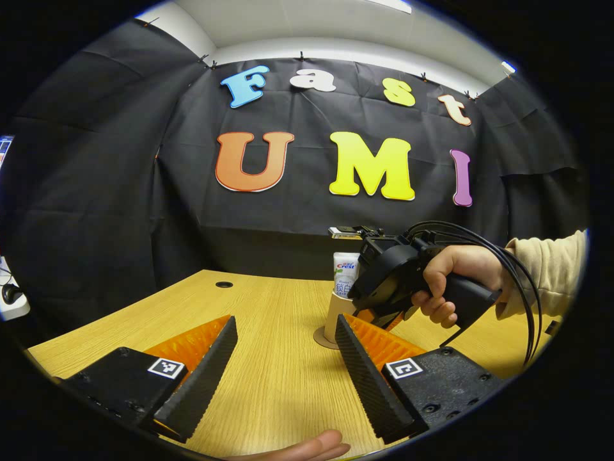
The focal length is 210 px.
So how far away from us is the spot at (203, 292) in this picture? That's 44.8 centimetres.
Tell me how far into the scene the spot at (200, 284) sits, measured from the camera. Looks like 50.0 centimetres.
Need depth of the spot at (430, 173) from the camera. Looks like 73.5 centimetres.
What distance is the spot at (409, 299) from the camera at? It's 20.7 centimetres away.
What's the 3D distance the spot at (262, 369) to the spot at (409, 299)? Roughly 21.3 centimetres.
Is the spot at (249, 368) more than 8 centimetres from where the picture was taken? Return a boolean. true
